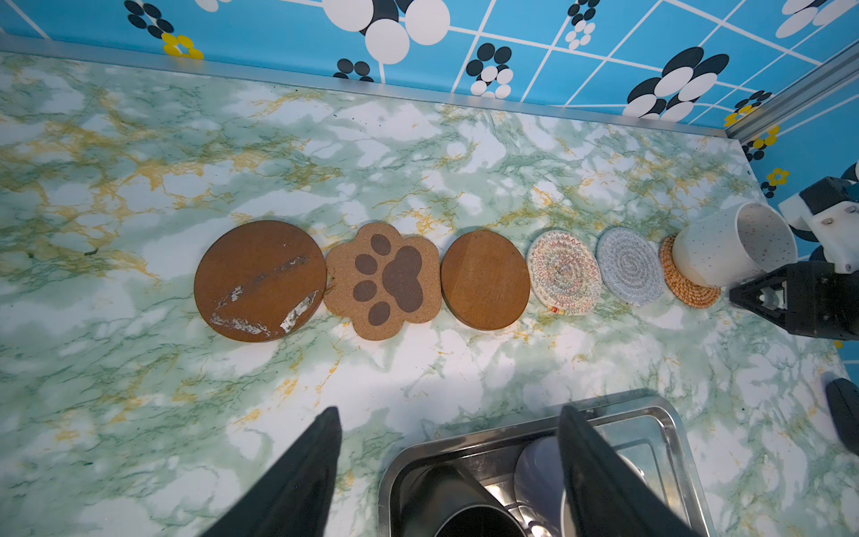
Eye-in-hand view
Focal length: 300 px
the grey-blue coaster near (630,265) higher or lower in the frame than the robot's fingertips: higher
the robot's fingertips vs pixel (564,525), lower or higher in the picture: higher
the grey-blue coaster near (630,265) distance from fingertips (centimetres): 41.2
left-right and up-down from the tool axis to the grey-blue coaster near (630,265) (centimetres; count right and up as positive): [25.7, -11.5]
